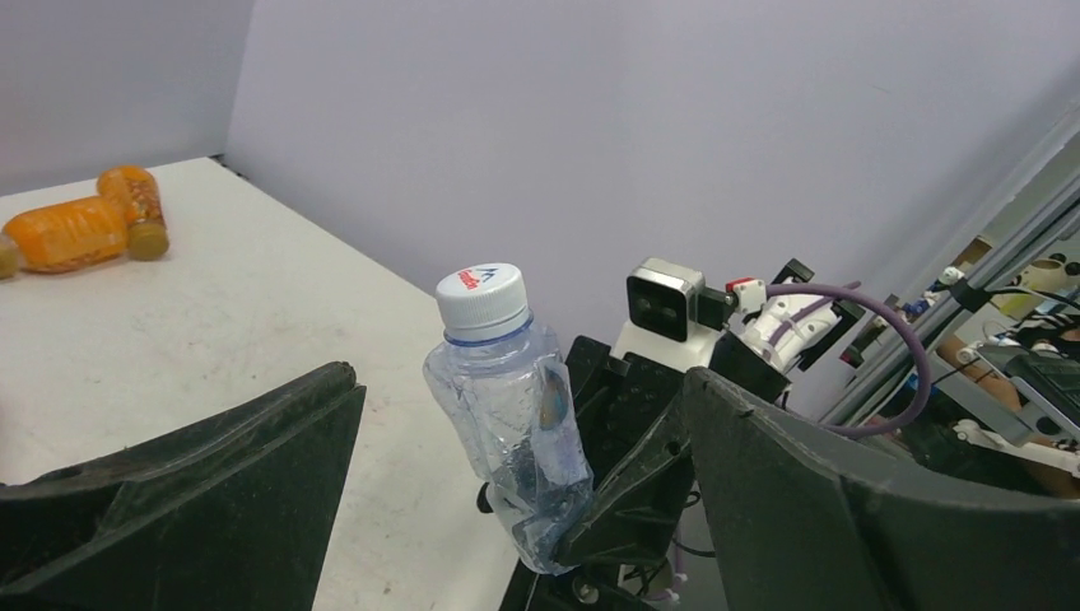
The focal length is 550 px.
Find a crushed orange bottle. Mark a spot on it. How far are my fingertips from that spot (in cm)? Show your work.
Where the fingertips would meet: at (517, 374), depth ≈ 14.9 cm
Crushed orange bottle: at (65, 236), depth ≈ 55.0 cm
Ahead = object depth - fingertip depth = 55.0 - 14.9 = 40.1 cm
Right of the fingertips ≈ -47.2 cm
Down from the fingertips ≈ -9.4 cm
Total distance = √(ahead² + right² + down²) = √(40.1² + (-47.2)² + (-9.4)²) = 62.6 cm
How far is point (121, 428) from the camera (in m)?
0.476
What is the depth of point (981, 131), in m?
0.676
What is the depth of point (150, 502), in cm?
7.0
